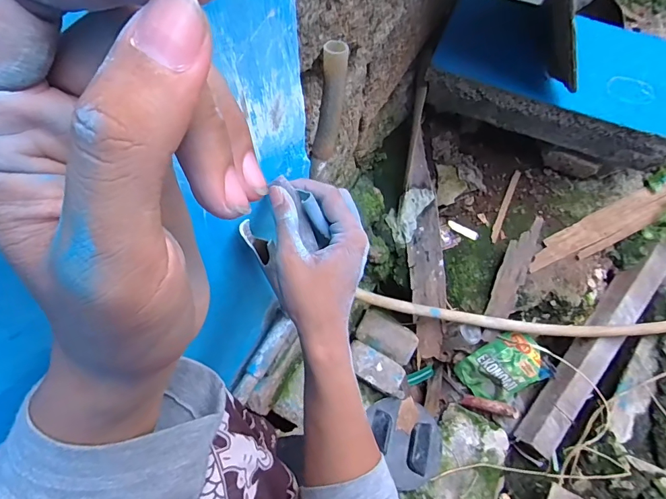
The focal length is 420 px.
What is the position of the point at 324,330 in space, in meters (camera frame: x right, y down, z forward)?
(-0.007, 0.061, 0.316)

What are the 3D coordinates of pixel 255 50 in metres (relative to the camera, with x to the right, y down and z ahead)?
(-0.044, -0.113, 0.233)

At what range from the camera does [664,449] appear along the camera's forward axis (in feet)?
2.177

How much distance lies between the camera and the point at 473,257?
0.748m

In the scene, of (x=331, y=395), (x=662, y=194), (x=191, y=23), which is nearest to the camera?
(x=191, y=23)

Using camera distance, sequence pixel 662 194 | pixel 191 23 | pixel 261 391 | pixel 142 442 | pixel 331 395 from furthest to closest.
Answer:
1. pixel 662 194
2. pixel 261 391
3. pixel 331 395
4. pixel 142 442
5. pixel 191 23

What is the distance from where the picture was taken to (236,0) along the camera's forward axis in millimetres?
198

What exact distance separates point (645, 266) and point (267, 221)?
72.0 cm

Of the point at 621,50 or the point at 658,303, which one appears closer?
the point at 621,50

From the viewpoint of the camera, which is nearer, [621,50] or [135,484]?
[135,484]

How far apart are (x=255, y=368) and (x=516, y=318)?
0.460m

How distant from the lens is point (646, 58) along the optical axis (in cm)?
65.7

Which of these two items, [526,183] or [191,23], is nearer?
[191,23]

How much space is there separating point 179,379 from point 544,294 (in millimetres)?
656

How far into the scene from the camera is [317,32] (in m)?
0.342

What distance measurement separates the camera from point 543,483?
2.089ft

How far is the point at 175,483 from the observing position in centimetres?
19.6

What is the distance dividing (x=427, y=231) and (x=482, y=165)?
0.172 metres

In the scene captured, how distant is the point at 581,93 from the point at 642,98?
88mm

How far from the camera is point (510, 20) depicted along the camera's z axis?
724 mm

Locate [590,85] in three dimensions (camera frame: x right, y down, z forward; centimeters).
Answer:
(39.9, -25.5, 66.8)

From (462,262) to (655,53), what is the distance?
424 millimetres

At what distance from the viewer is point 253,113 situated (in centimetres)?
26.9
